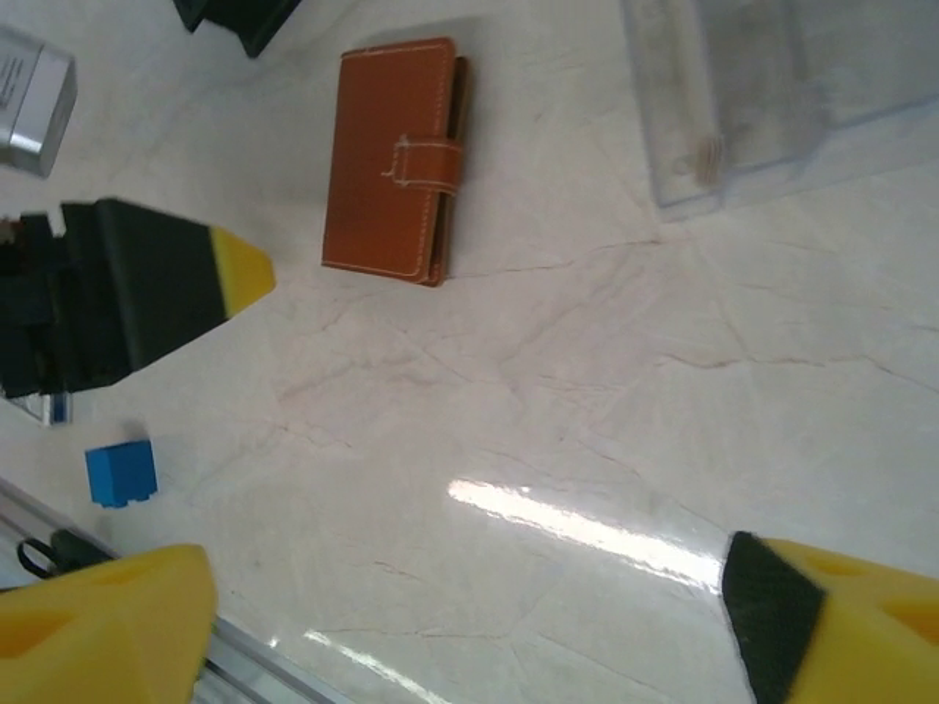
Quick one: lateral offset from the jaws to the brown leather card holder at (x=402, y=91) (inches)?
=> About 1.1 inches left.
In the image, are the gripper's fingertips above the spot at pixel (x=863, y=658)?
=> Yes.
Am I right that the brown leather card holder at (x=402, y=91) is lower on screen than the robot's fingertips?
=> No.
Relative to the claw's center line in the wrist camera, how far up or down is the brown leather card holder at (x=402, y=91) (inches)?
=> Should be 2.5 inches up.
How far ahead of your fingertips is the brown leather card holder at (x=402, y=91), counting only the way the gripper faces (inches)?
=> 8.4 inches.
